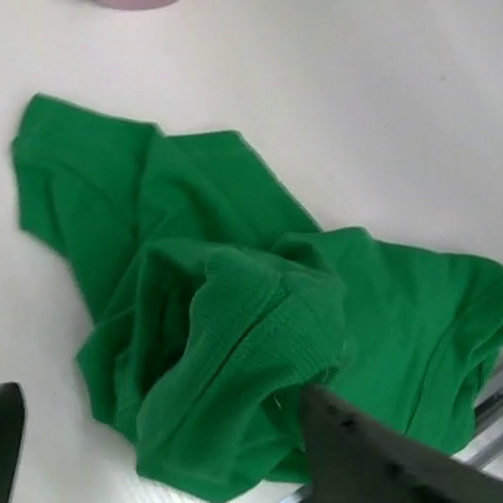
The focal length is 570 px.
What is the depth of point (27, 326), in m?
0.326
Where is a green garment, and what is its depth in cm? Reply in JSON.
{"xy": [225, 302], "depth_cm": 23.0}
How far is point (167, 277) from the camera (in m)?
0.275
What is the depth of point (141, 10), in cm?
37.9
